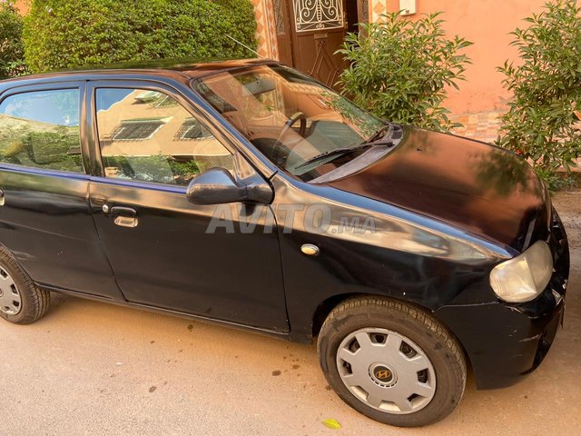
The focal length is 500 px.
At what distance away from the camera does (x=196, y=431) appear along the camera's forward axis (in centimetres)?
254

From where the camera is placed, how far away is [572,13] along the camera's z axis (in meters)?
4.01

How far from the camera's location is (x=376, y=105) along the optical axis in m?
4.55

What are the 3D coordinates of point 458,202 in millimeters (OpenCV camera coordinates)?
(768, -72, 2277)

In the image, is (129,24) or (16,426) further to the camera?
(129,24)

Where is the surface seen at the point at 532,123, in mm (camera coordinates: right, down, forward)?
(2041, -800, 4211)

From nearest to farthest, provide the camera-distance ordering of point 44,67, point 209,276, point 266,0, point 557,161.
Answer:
point 209,276
point 557,161
point 44,67
point 266,0

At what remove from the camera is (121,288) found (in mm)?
3002

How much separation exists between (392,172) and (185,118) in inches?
43.7

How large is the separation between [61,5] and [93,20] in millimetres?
373

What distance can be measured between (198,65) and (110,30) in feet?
9.81

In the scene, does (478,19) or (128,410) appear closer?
(128,410)

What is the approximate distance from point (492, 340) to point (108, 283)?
2.17m

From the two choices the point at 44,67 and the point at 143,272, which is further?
the point at 44,67

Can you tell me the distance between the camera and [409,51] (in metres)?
4.35

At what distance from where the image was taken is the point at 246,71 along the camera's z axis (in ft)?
10.0

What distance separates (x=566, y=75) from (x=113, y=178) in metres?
3.55

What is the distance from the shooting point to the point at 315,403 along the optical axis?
2654 mm

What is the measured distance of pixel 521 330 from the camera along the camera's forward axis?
6.85 feet

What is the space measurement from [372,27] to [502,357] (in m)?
3.28

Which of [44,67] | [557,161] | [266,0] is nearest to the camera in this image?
[557,161]

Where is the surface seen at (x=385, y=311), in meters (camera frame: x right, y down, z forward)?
(0.42, 0.41, 2.22)

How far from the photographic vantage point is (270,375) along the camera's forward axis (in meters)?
2.89
